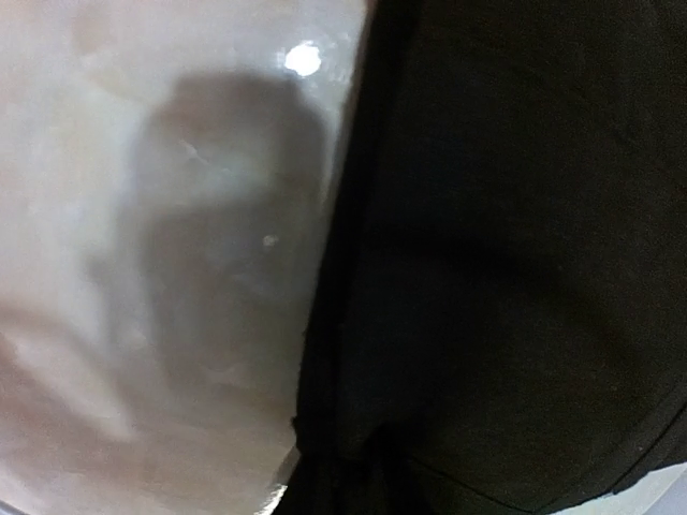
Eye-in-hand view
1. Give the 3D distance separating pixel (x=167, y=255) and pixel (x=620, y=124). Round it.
~11 cm.
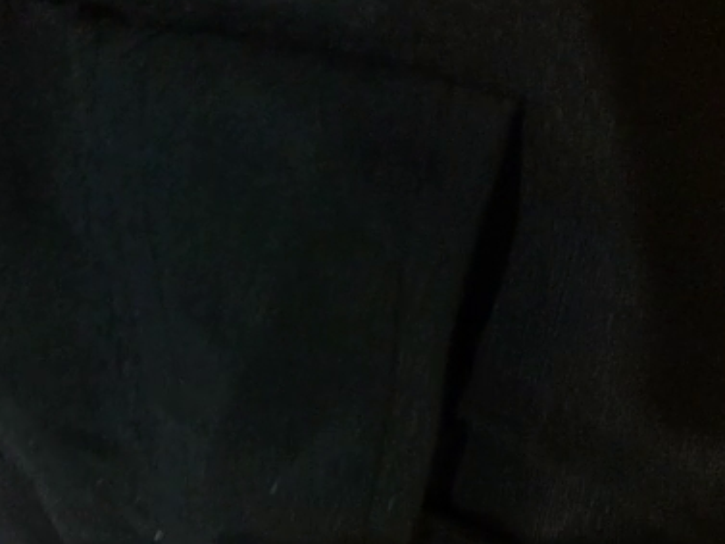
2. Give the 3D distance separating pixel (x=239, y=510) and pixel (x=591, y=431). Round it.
~6 cm.
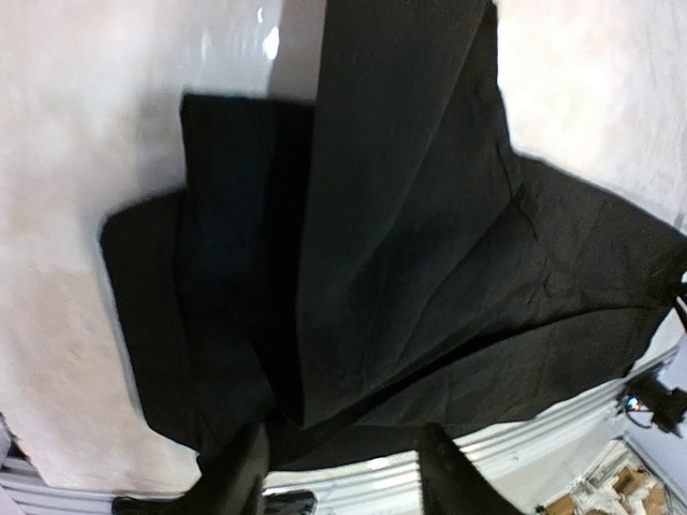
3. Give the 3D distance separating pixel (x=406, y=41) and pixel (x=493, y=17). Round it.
~7 cm.
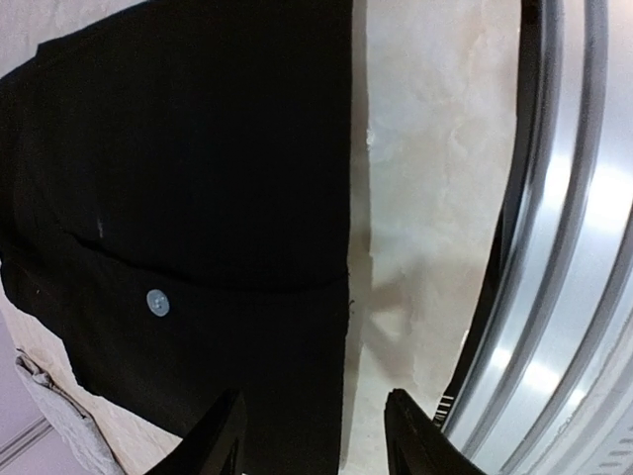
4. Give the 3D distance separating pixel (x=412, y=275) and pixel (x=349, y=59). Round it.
~8 cm.
